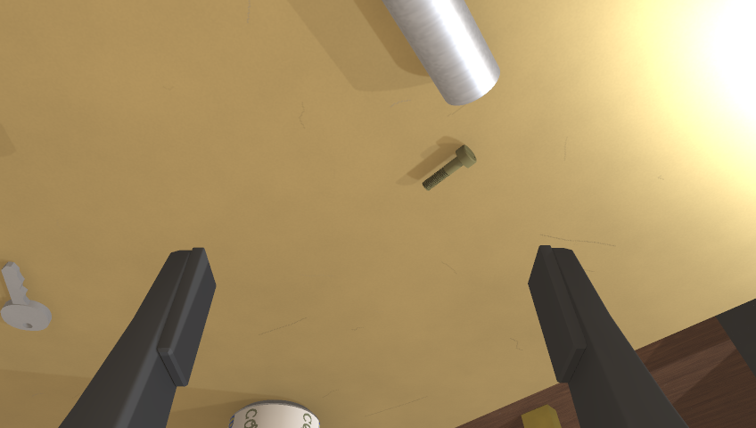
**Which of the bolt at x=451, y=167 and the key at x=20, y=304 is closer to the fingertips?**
the bolt

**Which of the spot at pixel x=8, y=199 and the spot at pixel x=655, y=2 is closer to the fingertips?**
the spot at pixel x=655, y=2

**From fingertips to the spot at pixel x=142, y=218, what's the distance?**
125 millimetres

